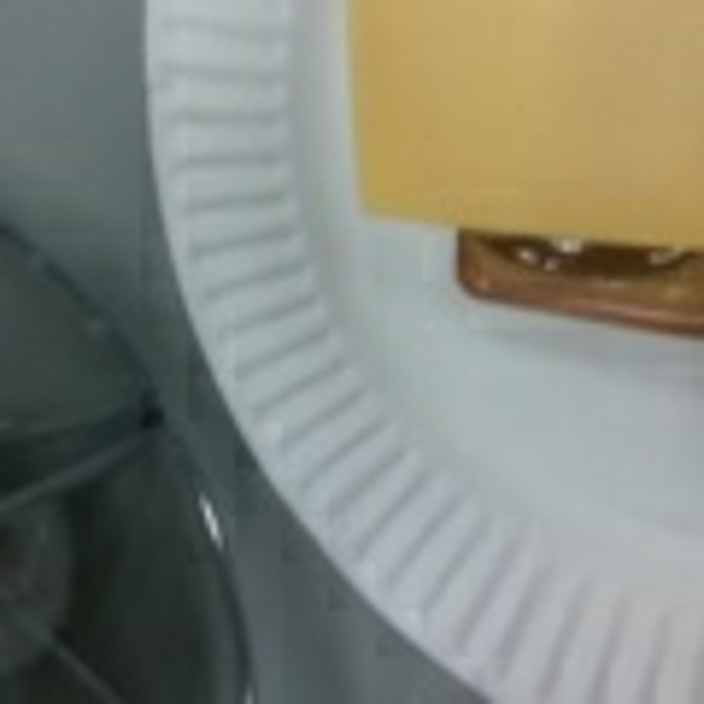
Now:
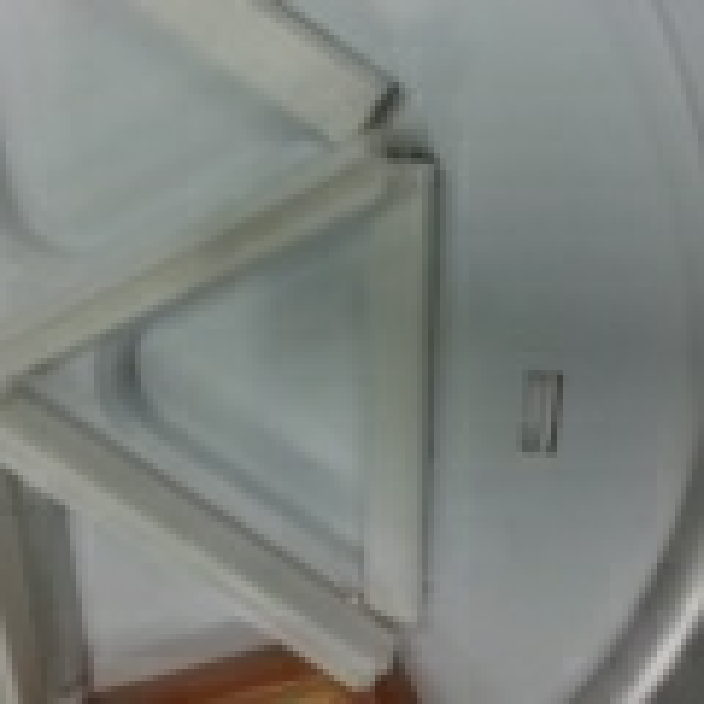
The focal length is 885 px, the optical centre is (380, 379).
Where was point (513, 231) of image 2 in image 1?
out of view
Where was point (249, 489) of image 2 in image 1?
out of view
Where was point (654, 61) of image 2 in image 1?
out of view
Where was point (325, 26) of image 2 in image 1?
out of view
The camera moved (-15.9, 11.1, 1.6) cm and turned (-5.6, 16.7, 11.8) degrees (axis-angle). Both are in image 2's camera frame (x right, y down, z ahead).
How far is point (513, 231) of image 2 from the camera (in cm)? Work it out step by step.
In image 1: out of view, so can't triangulate
Depth ≈ 13.7 cm
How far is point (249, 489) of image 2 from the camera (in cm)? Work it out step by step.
In image 1: out of view, so can't triangulate
Depth ≈ 16.7 cm
